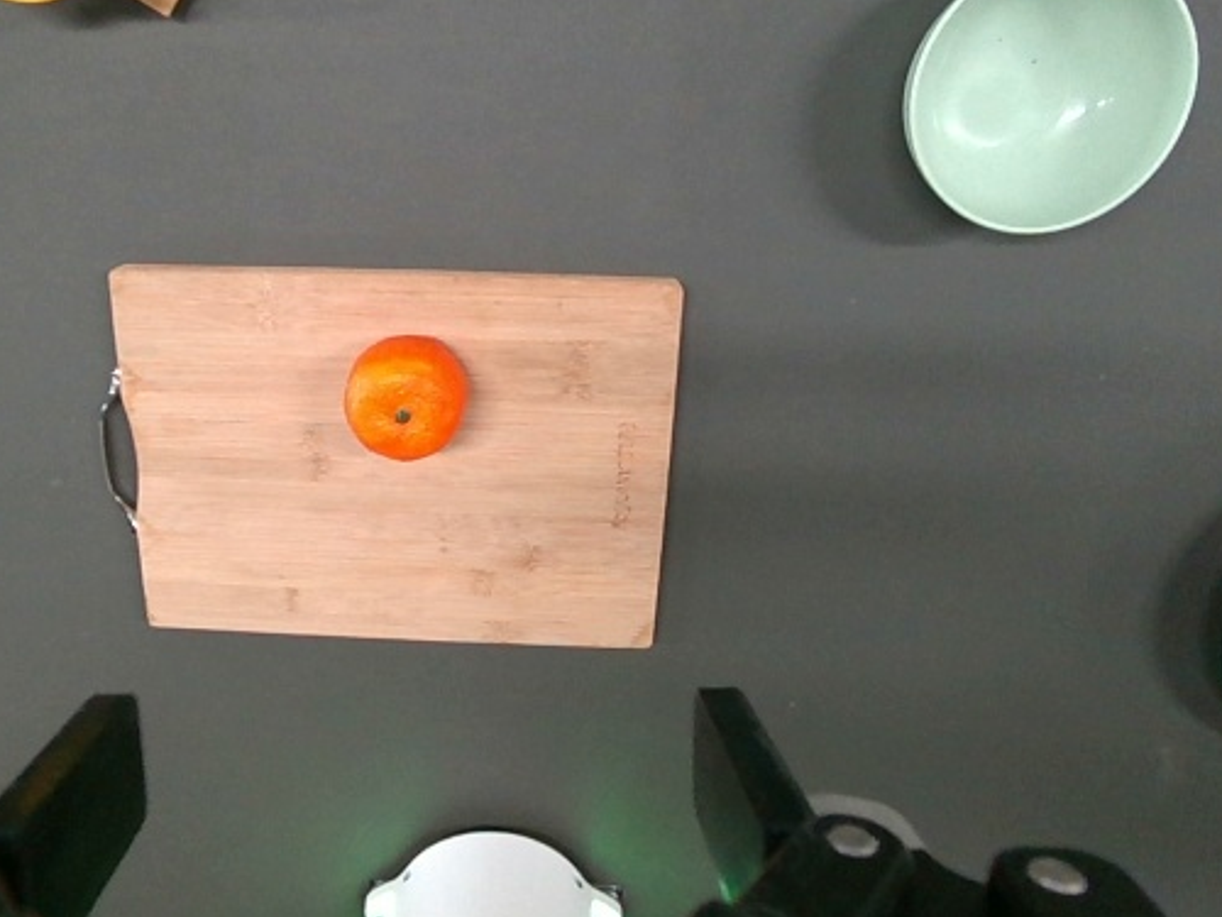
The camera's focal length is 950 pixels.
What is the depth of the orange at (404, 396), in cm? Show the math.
True span ≈ 6.6 cm
Endpoints: (345, 387), (466, 407)
Apparent span = √((466 - 345)² + (407 - 387)²) = 123 px
Depth = focal length · true span / apparent span = 950 · 6.6 / 123 = 51.0 cm
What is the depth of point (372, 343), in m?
0.55
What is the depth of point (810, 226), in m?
0.53
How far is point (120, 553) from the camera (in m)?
0.62
